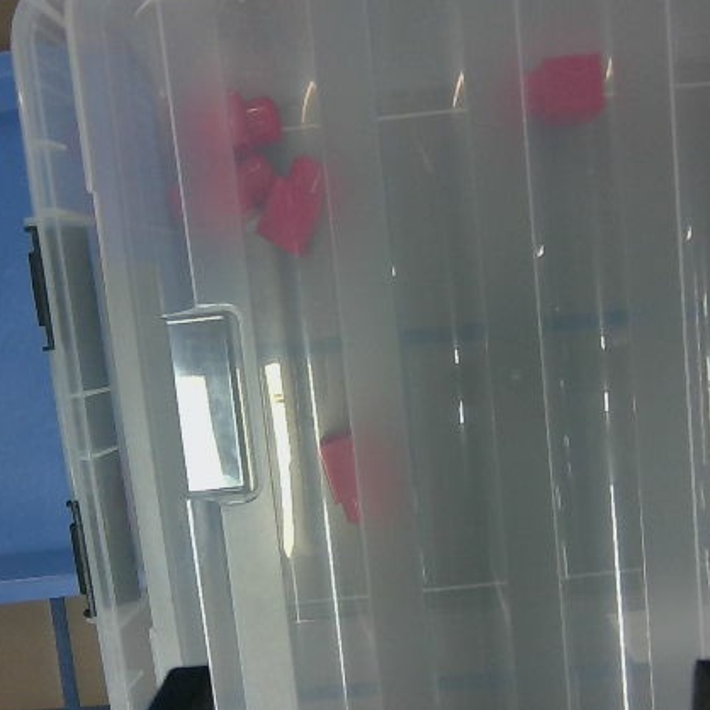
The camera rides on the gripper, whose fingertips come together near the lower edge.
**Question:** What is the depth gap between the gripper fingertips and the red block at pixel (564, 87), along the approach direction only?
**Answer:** ~16.7 cm

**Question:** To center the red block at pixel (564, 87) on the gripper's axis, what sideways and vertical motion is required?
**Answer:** right 5.6 cm, up 16.1 cm

